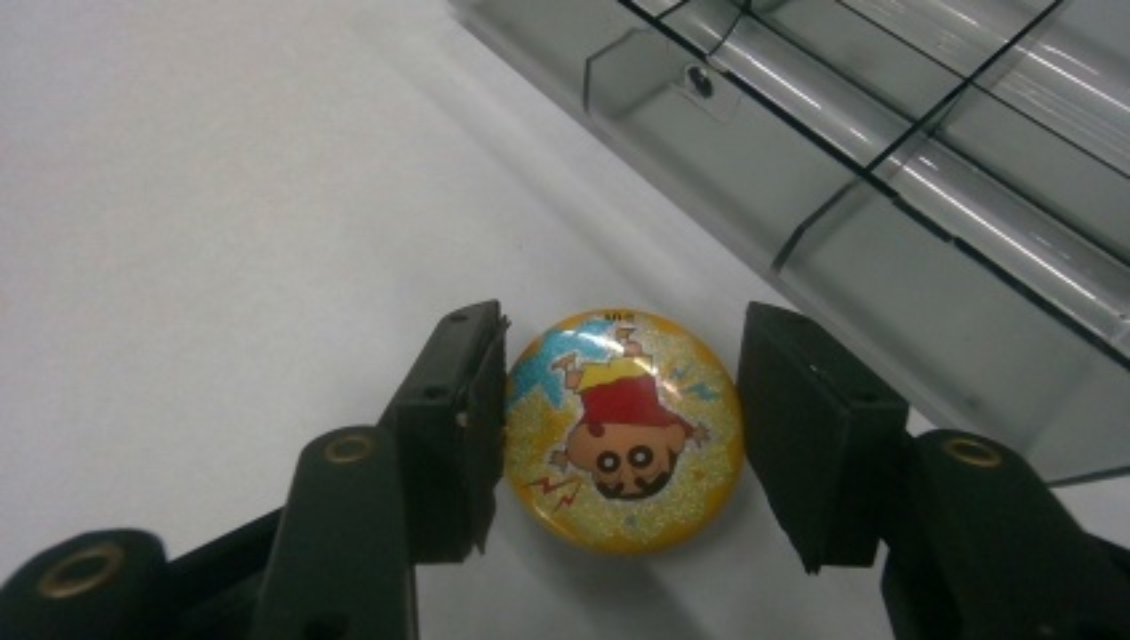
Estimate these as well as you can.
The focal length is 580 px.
What's the distance from my viewpoint to the round badge? A rough figure will do.
Roughly 85 millimeters.
Jaw opening for the round badge? A rough figure will do.
It's about 35 millimeters across.
